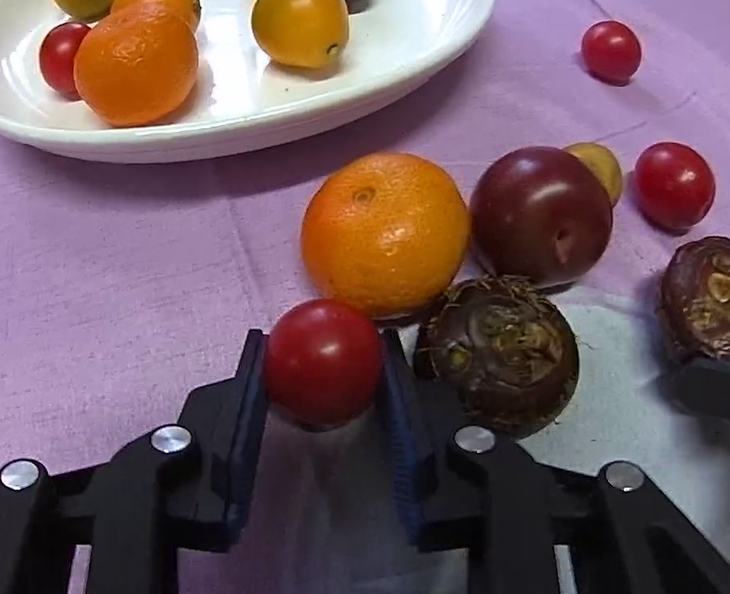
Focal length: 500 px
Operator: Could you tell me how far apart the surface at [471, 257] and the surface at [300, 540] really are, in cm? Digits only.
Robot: 9.1
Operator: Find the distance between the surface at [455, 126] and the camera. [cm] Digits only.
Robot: 17.8
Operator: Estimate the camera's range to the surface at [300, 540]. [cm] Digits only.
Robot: 10.7
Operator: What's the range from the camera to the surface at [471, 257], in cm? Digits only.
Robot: 14.5
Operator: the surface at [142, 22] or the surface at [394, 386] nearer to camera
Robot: surface at [394, 386]
